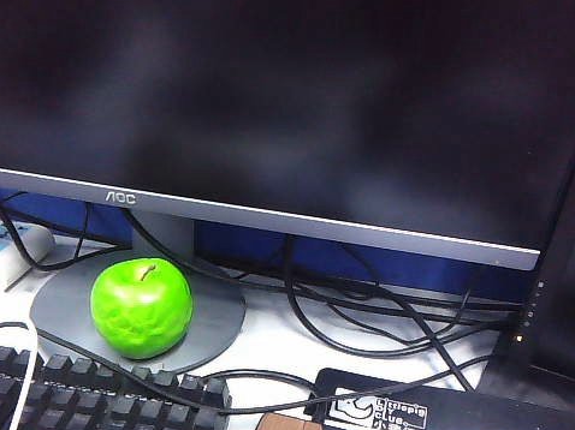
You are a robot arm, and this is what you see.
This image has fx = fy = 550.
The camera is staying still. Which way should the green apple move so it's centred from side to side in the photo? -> Right.
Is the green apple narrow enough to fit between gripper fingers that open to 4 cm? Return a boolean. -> False
